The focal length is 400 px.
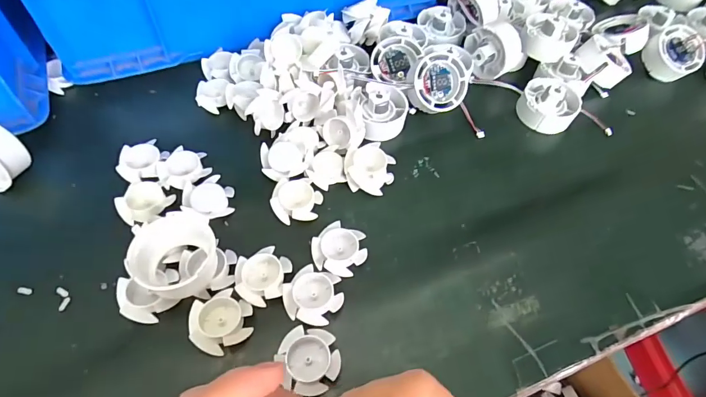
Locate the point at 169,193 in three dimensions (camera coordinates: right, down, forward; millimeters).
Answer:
(-151, -4, 331)

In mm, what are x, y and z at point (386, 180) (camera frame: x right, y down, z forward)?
(29, -15, 346)

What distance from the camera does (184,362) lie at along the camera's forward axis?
0.843 feet

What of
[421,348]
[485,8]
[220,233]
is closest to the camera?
[421,348]

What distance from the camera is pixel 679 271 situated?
1.043 ft

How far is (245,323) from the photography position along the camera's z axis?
275 mm

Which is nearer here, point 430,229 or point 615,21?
point 430,229

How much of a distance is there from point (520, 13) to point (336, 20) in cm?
21.8

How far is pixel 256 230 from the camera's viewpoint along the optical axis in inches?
12.50

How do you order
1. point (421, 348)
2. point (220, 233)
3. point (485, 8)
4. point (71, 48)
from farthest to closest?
point (485, 8), point (71, 48), point (220, 233), point (421, 348)

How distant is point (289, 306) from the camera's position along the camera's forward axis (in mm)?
280

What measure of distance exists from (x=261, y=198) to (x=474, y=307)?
186 mm

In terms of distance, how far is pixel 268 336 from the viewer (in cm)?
27.2

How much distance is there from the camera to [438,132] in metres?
0.390

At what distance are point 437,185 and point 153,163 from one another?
0.242 metres

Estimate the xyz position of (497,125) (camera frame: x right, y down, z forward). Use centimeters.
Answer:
(14.3, -7.3, 39.9)

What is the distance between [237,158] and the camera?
0.356 metres

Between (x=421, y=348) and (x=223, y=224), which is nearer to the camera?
(x=421, y=348)

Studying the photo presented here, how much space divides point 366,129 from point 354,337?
0.602 feet

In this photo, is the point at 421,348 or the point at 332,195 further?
the point at 332,195

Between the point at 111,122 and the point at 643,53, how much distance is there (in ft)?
1.836

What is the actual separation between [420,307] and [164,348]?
174 mm

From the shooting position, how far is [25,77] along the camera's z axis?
0.362 metres
